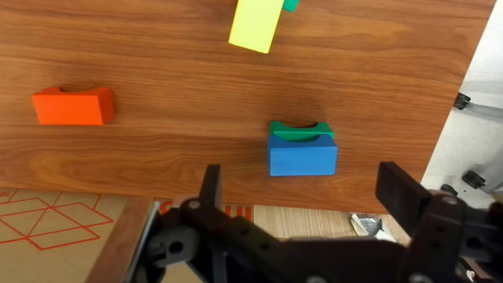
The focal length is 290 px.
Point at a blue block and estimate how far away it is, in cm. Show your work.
Pixel: (302, 160)
Edge pixels: (268, 155), (336, 154)
Apparent size = sqrt((336 - 268)^2 + (155 - 154)^2) = 68 px
Actual size ≈ 6.5 cm
Distance = focal length * actual size / apparent size = 290 * 6.5 / 68 = 27.7 cm
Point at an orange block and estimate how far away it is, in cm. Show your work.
Pixel: (71, 109)
Edge pixels: (72, 125), (73, 91)
Apparent size = sqrt((73 - 72)^2 + (125 - 91)^2) = 34 px
Actual size ≈ 3.3 cm
Distance = focal length * actual size / apparent size = 290 * 3.3 / 34 = 28.1 cm
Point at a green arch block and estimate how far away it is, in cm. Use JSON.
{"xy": [301, 129], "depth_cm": 30.0}
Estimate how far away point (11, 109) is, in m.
0.306
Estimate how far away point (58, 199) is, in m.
0.358
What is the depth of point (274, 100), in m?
0.311
